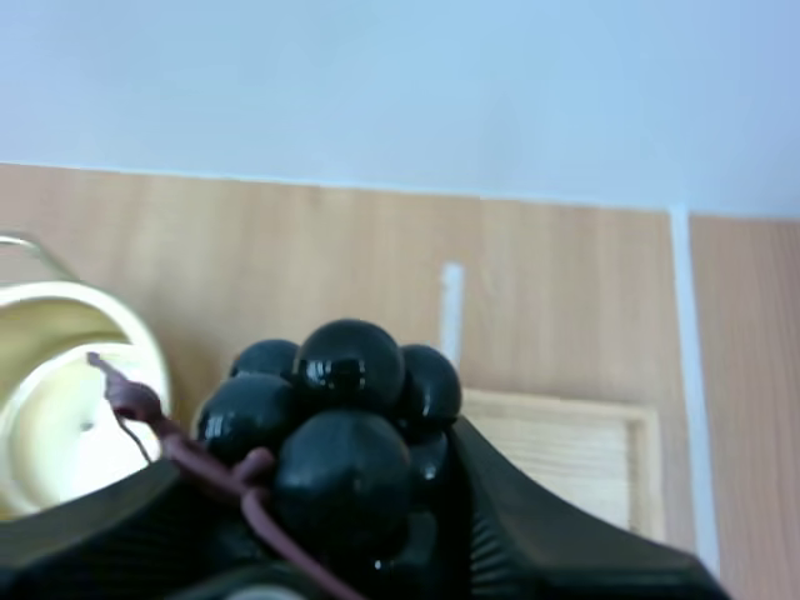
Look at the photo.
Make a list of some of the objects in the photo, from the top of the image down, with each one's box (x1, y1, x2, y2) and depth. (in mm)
1. gold metal pot: [0, 232, 170, 520]; 317 mm
2. wooden tray: [462, 390, 665, 540]; 298 mm

